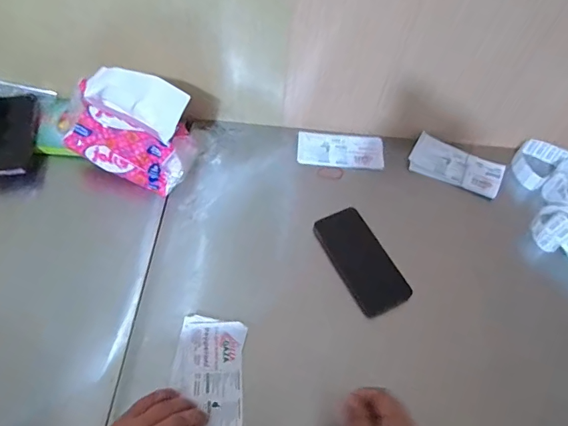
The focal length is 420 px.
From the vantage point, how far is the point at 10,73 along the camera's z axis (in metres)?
0.716

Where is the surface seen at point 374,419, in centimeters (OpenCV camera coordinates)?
(8.9, 20.3, 41.1)

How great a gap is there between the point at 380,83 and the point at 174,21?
1.084ft

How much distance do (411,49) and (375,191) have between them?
22.5 cm

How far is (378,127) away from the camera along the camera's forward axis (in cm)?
75.6

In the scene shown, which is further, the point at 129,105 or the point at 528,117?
the point at 528,117

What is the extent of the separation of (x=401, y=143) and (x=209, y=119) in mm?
352

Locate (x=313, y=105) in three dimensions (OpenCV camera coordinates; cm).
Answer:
(5.1, -18.6, 72.4)

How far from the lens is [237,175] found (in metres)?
0.710

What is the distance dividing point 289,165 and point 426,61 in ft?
0.880

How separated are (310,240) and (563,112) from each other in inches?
19.49

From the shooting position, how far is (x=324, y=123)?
753mm

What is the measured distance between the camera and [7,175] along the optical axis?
2.149ft

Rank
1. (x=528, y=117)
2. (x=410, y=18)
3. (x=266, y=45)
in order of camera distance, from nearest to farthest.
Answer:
(x=410, y=18) → (x=266, y=45) → (x=528, y=117)

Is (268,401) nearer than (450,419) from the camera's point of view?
Yes

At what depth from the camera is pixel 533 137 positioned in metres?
0.762

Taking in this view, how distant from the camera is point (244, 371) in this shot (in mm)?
616

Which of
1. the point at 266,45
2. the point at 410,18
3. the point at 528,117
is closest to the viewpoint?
the point at 410,18

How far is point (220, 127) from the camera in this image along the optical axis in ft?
2.513

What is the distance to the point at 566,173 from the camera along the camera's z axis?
2.373 feet

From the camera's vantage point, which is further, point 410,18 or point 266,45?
point 266,45

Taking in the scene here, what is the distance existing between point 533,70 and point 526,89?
0.039 metres

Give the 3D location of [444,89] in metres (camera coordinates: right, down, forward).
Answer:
(0.260, -0.201, 0.679)
